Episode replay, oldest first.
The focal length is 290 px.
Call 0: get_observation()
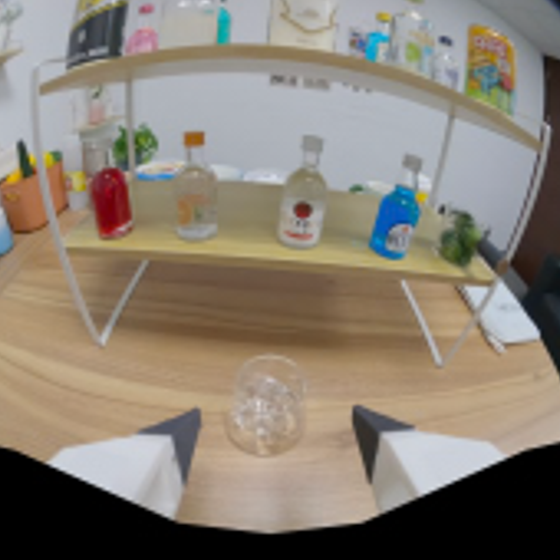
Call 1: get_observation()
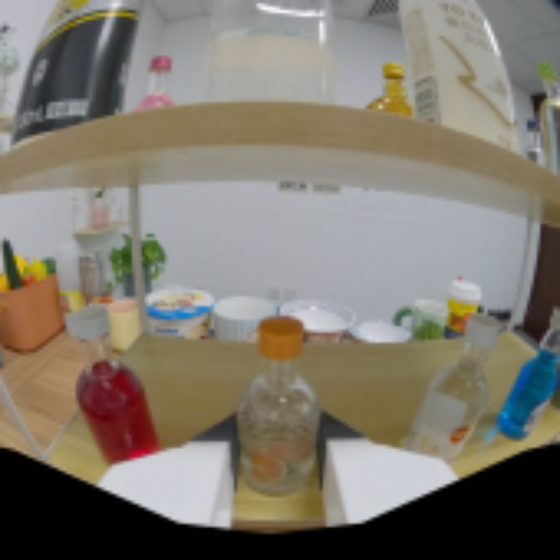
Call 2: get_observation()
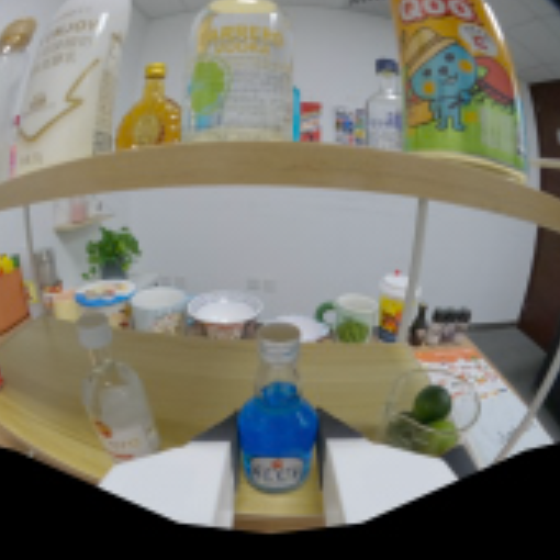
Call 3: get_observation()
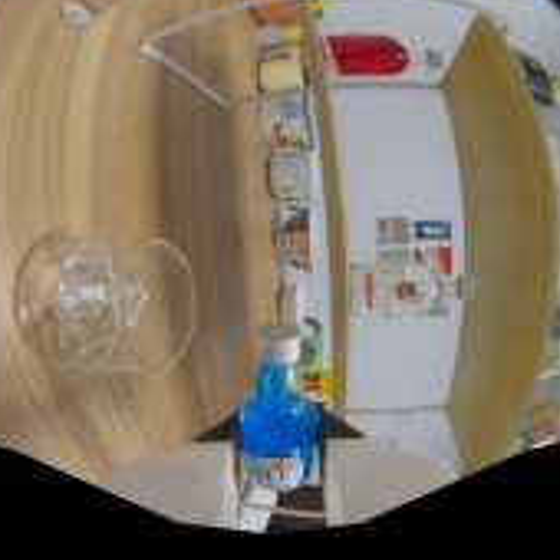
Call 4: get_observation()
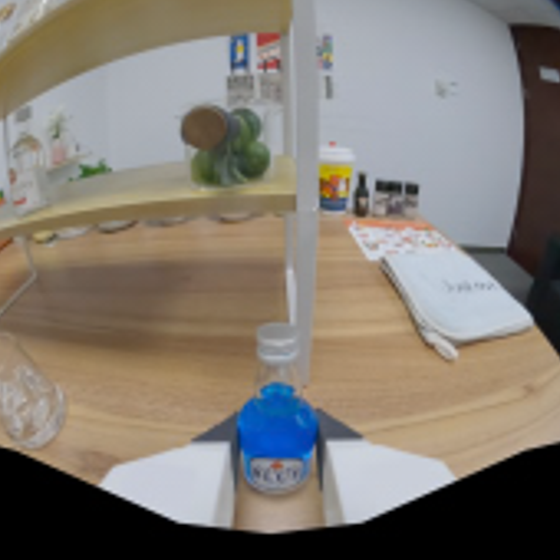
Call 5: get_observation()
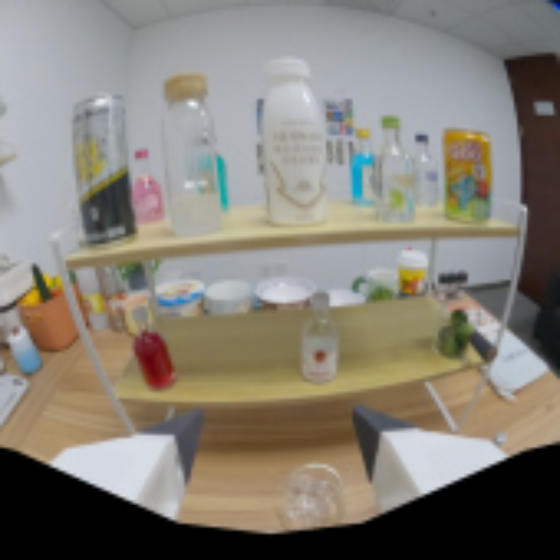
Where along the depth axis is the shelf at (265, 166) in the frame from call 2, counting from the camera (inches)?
approximately 2.5 inches

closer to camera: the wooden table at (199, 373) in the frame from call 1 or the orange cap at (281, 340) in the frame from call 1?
the orange cap

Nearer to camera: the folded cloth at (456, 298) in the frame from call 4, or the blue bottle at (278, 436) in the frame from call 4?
the blue bottle

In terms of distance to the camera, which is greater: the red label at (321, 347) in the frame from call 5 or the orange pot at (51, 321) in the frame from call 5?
the orange pot

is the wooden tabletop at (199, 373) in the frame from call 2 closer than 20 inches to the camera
yes

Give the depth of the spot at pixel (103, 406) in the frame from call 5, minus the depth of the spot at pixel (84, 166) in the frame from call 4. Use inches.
-29.1 inches

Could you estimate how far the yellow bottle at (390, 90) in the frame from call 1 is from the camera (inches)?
approximately 6.8 inches

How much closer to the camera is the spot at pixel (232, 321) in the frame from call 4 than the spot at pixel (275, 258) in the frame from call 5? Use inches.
73.5 inches

